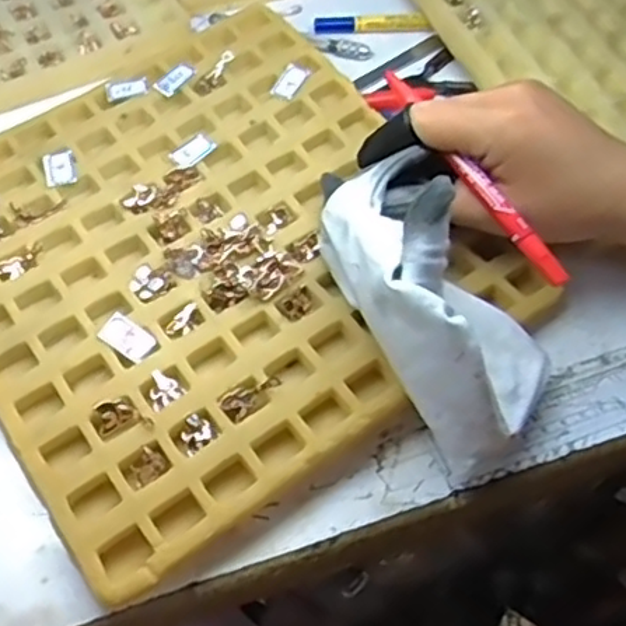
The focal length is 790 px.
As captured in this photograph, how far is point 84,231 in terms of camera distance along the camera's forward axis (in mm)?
392

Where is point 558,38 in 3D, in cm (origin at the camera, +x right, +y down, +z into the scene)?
(14.6, -16.6, 48.3)

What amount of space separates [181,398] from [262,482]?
0.167 feet

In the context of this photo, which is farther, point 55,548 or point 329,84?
point 329,84

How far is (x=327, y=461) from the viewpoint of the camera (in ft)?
1.10

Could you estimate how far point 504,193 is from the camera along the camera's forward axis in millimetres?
365

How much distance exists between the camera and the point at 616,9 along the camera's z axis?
515 millimetres

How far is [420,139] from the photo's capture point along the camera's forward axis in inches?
14.20

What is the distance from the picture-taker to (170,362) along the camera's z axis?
13.81 inches

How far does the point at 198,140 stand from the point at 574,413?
23.5 cm

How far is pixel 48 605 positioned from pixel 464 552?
0.25 m

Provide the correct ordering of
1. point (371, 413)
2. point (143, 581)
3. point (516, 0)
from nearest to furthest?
point (143, 581), point (371, 413), point (516, 0)

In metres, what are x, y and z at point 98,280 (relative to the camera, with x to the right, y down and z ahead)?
(-0.106, -0.016, 0.377)

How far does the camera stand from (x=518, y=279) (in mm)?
384

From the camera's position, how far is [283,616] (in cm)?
44.3

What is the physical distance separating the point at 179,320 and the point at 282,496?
0.09 metres

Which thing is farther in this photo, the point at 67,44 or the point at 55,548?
the point at 67,44

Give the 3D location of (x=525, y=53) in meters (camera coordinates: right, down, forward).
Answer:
(0.124, -0.153, 0.470)

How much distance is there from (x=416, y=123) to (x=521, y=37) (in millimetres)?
167

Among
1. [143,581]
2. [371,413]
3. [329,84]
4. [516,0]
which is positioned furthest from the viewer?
[516,0]

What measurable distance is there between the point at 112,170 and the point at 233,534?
20.5 cm

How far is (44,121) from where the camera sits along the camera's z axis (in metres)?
0.43
